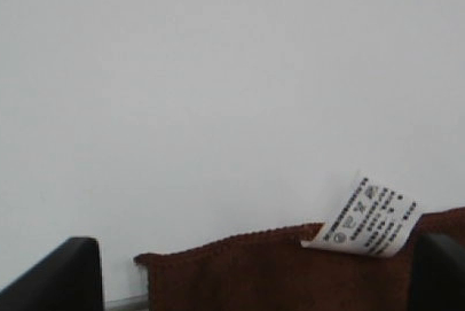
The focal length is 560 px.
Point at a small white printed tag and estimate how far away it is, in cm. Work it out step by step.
Location: (367, 219)
Edge pixels: (342, 208), (392, 255)
Span in pixels = √((392 − 342)² + (255 − 208)²) = 69 px
Actual span ≈ 2.4 cm
Depth = focal length × actual span ÷ span in pixels = 560 × 2.4 ÷ 69 = 19.5 cm
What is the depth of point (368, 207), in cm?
19.0
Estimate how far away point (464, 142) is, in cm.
23.0
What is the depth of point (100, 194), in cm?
20.3
